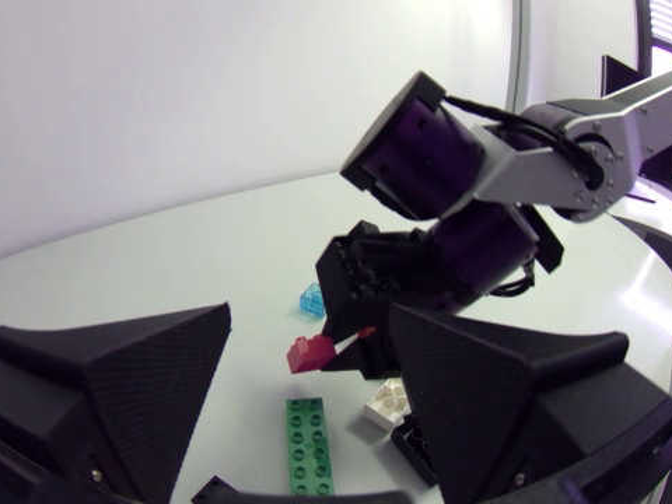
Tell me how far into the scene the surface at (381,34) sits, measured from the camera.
Approximately 69.7 centimeters.

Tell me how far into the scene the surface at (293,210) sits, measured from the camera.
Approximately 60.5 centimeters.

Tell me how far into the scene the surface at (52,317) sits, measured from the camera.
Approximately 30.2 centimeters.

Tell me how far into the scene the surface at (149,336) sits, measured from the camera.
Approximately 6.3 centimeters.

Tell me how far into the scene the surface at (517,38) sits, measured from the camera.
Approximately 71.6 centimeters.

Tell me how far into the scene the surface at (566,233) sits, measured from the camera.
Approximately 59.1 centimeters.

